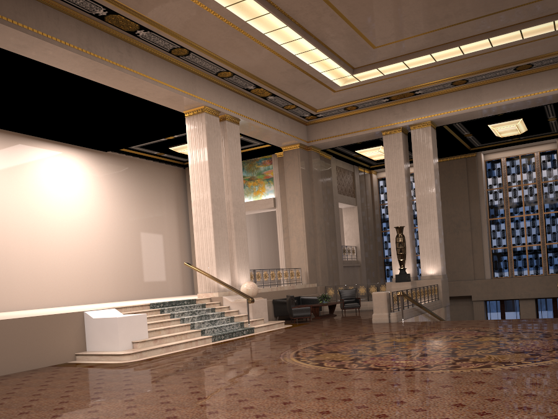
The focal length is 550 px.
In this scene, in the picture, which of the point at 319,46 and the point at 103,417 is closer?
the point at 103,417

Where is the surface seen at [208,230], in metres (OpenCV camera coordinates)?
(-2.02, 0.61, 15.59)

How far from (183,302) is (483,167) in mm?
16351

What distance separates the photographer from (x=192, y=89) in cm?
1539

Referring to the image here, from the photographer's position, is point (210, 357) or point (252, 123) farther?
point (252, 123)

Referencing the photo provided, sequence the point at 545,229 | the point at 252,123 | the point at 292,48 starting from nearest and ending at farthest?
the point at 292,48, the point at 252,123, the point at 545,229

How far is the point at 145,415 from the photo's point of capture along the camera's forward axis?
5.43 meters

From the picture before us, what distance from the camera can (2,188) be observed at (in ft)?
53.5

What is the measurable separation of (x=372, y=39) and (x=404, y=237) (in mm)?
6316

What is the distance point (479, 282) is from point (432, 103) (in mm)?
9087

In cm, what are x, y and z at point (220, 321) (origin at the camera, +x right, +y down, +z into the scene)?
(-148, 281, 1358)

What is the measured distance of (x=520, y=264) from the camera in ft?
79.0

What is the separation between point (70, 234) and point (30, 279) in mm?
2160

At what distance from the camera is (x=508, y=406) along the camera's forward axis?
4764mm

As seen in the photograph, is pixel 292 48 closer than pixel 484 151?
Yes

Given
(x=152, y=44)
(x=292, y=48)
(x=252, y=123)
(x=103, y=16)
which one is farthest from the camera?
(x=252, y=123)

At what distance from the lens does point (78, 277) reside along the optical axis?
1809 centimetres

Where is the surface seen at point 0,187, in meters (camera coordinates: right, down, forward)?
(-8.14, -0.62, 16.25)

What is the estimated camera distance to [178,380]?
7395 mm

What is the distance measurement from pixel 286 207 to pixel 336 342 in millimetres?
11534

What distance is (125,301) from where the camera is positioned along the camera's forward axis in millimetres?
17886

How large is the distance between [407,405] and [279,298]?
42.9 feet

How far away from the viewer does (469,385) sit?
5733 millimetres
